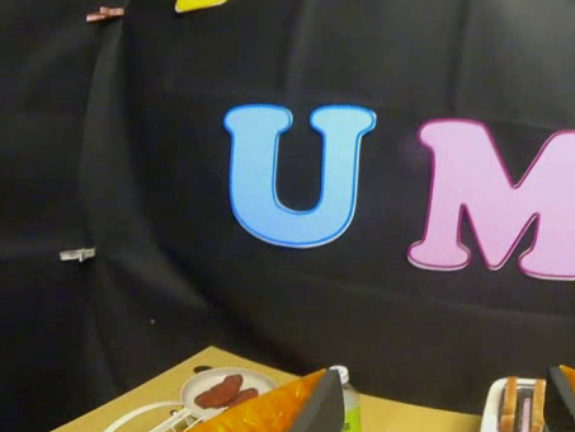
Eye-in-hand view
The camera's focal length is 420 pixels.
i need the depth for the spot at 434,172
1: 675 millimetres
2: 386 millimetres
1: 675 millimetres
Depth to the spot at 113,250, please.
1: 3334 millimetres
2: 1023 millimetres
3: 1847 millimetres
2: 1023 millimetres
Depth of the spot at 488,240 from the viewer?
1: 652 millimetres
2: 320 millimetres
1: 652 millimetres
